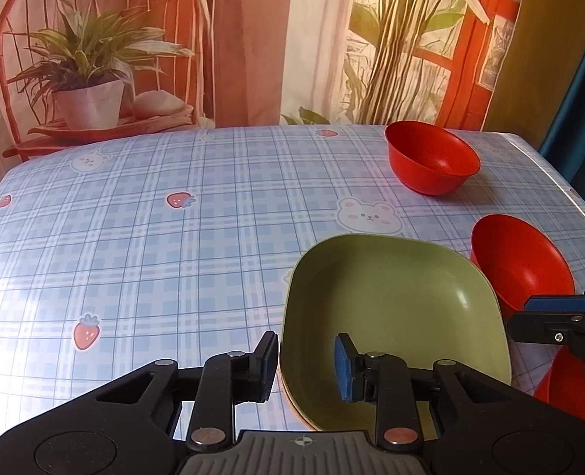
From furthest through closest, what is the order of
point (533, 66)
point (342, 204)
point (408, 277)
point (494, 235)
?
point (533, 66)
point (342, 204)
point (494, 235)
point (408, 277)

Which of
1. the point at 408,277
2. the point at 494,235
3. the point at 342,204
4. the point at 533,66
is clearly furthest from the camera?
the point at 533,66

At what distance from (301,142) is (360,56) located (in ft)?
0.608

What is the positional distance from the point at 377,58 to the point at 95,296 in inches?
18.22

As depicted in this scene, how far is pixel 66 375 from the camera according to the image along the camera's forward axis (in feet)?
0.570

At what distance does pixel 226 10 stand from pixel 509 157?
18.33 inches

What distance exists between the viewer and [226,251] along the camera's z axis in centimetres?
25.6

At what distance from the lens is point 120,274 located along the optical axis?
0.235m

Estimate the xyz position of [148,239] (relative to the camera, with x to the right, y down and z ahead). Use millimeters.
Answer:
(-122, 1, 261)

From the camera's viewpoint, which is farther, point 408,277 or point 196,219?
point 196,219

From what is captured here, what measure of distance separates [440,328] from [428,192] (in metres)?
0.178

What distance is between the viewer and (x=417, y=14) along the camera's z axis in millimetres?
365

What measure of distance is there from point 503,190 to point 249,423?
38.5 cm

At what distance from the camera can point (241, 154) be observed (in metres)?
0.351

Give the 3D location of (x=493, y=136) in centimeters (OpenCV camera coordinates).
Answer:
(34.8, -18.4, 47.9)

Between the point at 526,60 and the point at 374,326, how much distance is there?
0.585 metres

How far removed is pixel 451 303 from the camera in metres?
0.179

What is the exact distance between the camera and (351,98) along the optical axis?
478mm

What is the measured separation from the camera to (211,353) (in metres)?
0.198

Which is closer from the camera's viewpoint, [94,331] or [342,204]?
[94,331]

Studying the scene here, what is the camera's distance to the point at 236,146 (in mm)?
364

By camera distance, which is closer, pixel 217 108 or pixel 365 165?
pixel 365 165

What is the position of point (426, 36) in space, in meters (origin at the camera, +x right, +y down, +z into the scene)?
(0.195, -0.305, 0.395)
